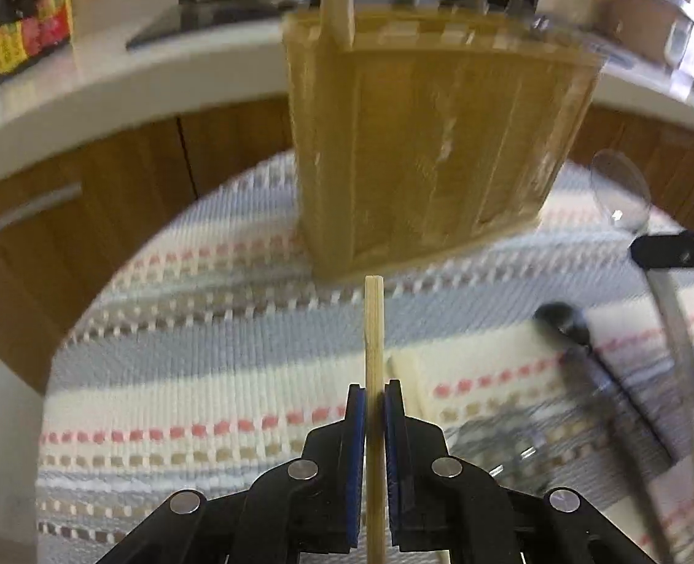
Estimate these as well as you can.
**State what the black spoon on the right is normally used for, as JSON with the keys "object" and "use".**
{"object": "black spoon", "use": "scooping or stirring food"}

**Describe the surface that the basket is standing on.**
The basket is standing on a striped woven cloth with grey, cream and red bands.

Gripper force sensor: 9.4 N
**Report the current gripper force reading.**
The gripper force sensor reads 9.4 N.

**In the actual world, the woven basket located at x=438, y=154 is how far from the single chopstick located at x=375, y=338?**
Around 10.0 cm

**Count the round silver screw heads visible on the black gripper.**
Four screw heads

